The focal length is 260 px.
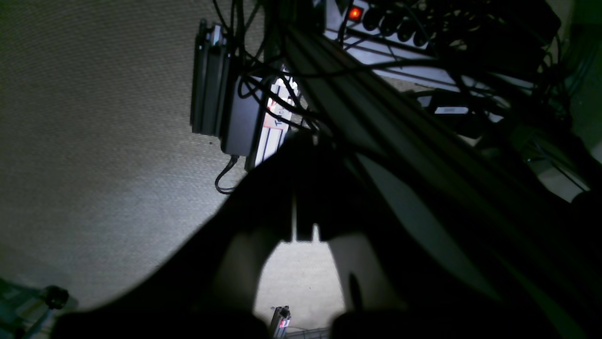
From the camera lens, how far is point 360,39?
0.510m

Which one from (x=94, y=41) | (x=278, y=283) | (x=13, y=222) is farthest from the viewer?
(x=278, y=283)

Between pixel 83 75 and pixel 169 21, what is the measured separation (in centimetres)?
19.4

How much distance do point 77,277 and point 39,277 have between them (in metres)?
0.102

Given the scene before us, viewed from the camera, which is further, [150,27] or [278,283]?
[278,283]

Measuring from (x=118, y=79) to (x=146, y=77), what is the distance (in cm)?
5.0

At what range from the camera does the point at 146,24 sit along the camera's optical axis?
441 millimetres

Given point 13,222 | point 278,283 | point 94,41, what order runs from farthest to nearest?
point 278,283, point 13,222, point 94,41

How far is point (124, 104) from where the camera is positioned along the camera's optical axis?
0.516 metres

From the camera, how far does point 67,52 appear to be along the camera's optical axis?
44.1 centimetres

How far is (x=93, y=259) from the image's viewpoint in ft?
2.501

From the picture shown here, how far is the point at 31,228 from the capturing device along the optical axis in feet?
2.145

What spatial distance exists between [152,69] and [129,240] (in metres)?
0.527

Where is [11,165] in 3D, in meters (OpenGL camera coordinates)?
(-0.640, 0.016, -0.540)

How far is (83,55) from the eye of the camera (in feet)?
1.476

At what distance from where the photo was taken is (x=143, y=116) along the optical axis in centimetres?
53.9

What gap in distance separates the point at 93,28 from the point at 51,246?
635 millimetres

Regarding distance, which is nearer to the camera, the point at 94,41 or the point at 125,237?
the point at 94,41

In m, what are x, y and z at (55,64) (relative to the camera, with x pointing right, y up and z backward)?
(-0.448, 0.192, -0.448)

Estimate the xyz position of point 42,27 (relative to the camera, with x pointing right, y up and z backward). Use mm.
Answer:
(-436, 240, -412)

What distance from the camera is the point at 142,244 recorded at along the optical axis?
76.6 centimetres

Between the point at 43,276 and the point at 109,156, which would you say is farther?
the point at 43,276

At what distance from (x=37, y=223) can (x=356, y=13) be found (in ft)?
3.023
